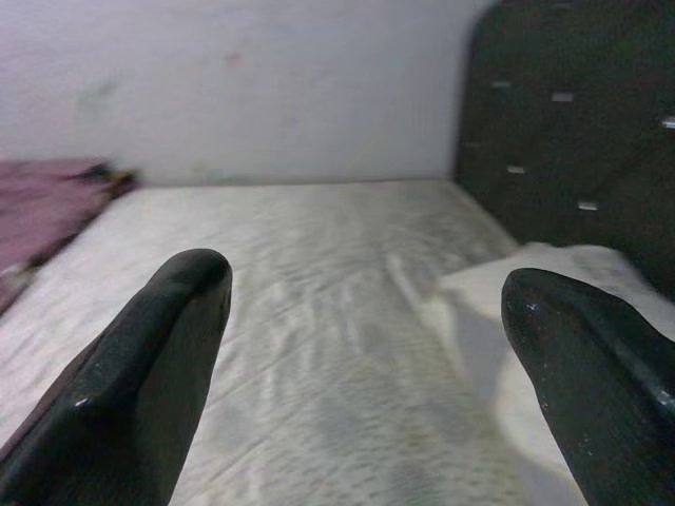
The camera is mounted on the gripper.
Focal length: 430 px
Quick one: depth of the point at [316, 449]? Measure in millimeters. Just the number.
548
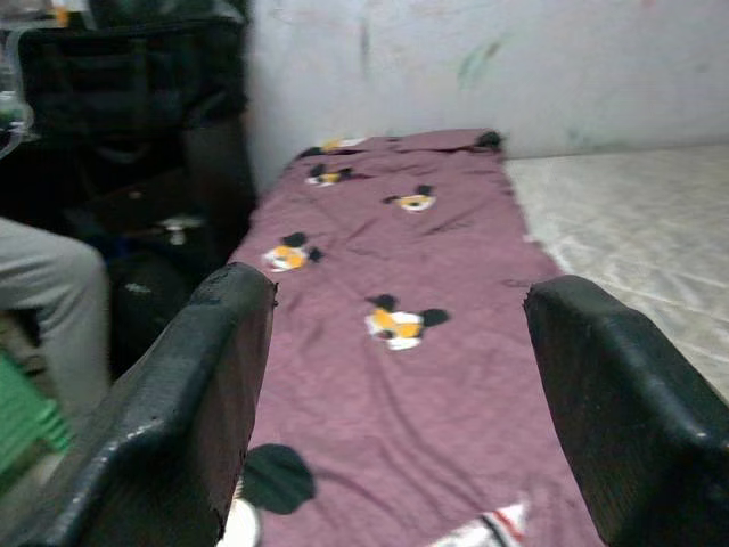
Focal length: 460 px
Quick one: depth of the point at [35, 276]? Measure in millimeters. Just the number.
908
